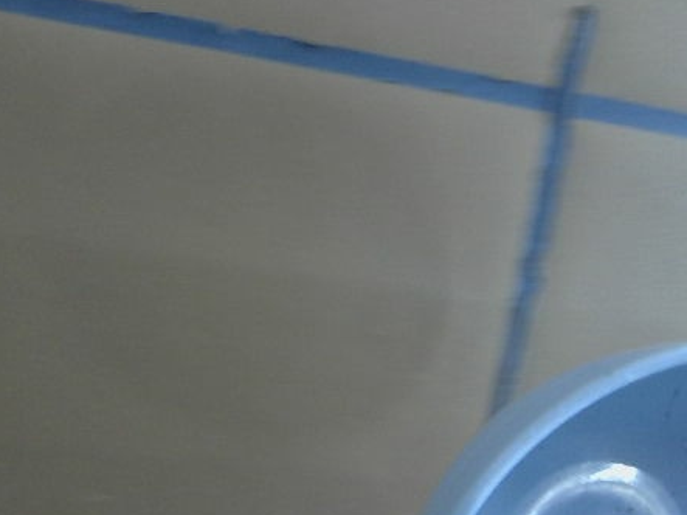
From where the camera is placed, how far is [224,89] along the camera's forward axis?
0.27 metres

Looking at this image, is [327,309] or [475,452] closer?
[475,452]

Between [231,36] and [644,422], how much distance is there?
0.633 ft

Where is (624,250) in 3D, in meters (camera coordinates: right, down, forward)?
(0.118, -0.003, 0.303)

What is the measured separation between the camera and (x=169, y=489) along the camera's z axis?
0.27 m

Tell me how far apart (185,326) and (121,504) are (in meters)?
0.07

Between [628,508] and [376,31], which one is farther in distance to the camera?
[376,31]

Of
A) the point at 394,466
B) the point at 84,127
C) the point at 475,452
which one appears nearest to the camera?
the point at 475,452

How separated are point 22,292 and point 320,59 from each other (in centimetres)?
14.0

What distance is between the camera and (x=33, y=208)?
0.26 m

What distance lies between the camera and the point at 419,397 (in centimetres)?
29.0

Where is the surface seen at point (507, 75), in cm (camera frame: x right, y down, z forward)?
(6.6, -7.3, 29.1)

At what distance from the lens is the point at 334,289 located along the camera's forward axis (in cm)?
28.2

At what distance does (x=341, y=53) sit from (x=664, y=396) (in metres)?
0.17

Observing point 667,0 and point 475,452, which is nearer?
point 475,452

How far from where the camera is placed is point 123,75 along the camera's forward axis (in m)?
0.27

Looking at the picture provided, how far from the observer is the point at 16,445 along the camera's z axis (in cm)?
26.4

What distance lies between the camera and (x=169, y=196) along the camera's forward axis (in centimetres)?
27.0

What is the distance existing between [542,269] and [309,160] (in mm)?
105

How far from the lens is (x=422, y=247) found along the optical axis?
0.943 ft

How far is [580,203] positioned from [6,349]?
230 millimetres

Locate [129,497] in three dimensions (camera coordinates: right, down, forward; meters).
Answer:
(-0.081, 0.091, 0.271)

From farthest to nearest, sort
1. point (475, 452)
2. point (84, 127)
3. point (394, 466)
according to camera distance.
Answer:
point (394, 466) > point (84, 127) > point (475, 452)
